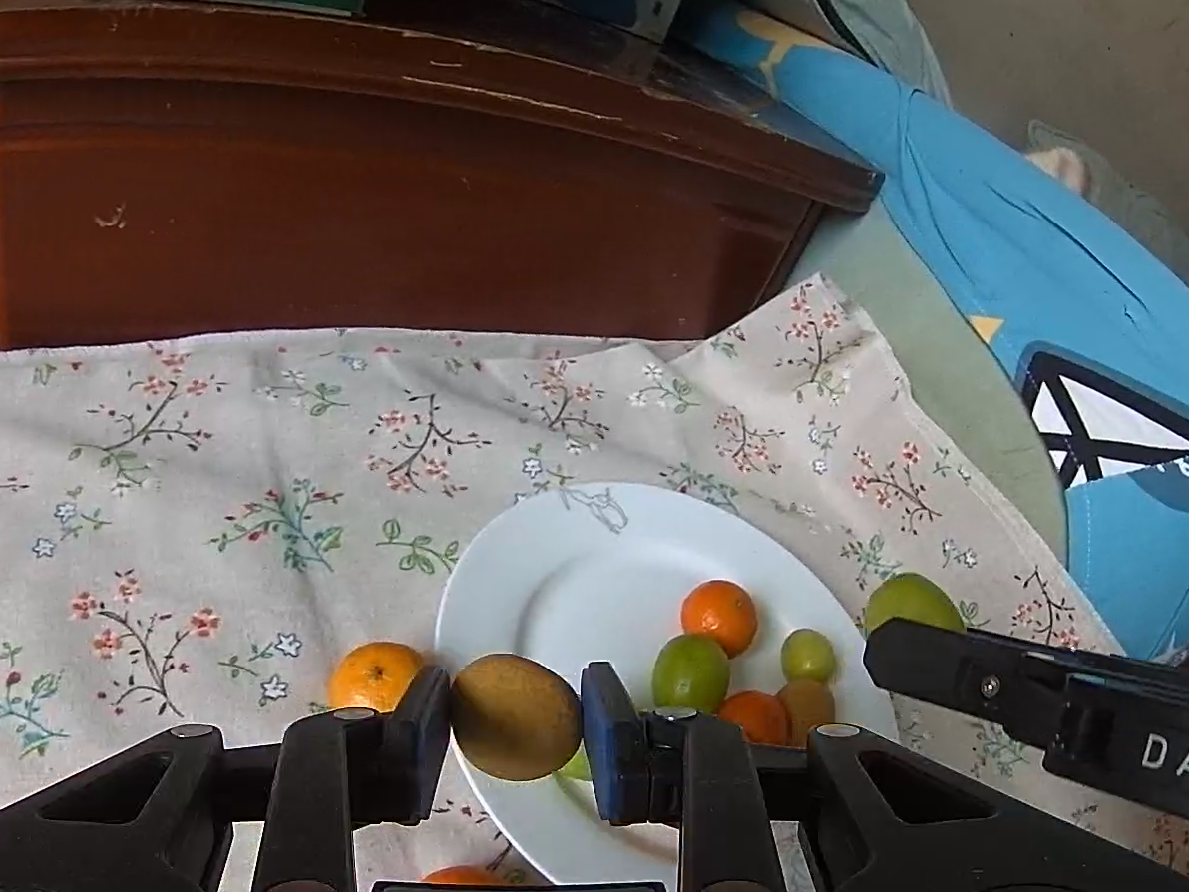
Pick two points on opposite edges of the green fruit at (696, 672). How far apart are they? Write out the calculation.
True size ≈ 2.9 cm
Edge pixels: (652, 669), (731, 676)
Size in pixels = √((731 − 652)² + (676 − 669)²) = 79 px
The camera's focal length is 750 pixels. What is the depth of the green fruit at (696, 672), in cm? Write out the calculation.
Distance = focal length × true size / size in pixels = 750 × 2.9 / 79 = 27.5 cm
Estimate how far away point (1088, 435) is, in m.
0.274
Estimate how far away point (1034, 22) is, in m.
0.690
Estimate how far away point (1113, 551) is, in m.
0.262
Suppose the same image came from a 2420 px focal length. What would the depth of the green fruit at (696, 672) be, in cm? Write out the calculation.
Distance = focal length × true size / size in pixels = 2420 × 2.9 / 79 = 88.8 cm
